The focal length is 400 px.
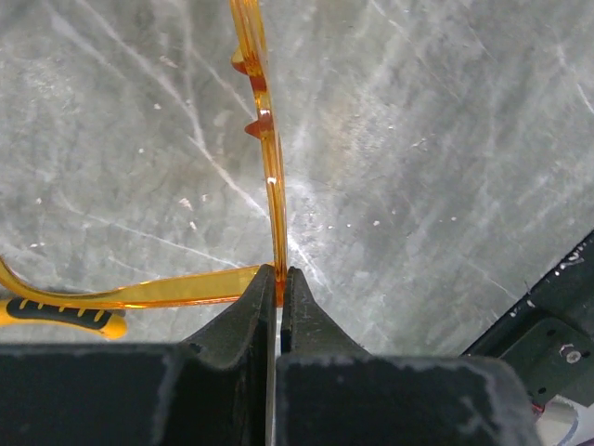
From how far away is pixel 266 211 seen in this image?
0.700 feet

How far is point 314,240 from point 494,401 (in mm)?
193

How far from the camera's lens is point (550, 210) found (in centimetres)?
22.9

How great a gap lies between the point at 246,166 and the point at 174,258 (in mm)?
67

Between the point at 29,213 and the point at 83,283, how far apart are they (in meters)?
0.047

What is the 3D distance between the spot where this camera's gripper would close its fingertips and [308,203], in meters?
0.071

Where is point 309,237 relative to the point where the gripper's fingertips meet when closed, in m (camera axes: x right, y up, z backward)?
(0.012, 0.010, -0.074)

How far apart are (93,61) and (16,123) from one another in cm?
4.7

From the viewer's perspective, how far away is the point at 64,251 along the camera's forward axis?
0.213 m

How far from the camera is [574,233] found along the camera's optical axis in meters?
0.237

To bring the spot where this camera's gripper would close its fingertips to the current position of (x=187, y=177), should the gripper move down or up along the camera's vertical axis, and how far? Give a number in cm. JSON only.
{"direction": "up", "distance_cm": 4.1}

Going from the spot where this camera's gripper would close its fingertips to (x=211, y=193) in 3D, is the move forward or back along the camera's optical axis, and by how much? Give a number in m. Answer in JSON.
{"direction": "forward", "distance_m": 0.057}

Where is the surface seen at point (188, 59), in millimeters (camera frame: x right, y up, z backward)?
(-47, 72, -176)

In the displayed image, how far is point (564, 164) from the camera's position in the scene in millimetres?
216

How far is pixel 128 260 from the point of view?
0.219m

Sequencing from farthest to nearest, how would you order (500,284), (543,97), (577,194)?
(500,284) → (577,194) → (543,97)

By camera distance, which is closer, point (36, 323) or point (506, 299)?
point (36, 323)

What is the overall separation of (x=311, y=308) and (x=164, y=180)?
5.10 inches

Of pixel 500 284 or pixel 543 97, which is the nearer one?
pixel 543 97

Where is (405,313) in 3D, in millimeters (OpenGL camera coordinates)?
(69, -58, -254)

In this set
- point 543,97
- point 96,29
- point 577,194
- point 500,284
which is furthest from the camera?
point 500,284

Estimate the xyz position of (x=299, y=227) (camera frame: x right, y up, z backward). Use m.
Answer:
(0.001, -0.002, -0.219)

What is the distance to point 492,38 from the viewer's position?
18.3cm

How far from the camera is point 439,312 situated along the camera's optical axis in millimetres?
257

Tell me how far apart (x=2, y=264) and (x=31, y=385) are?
22.7cm

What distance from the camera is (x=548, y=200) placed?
0.740 feet

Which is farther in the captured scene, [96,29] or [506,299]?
[506,299]
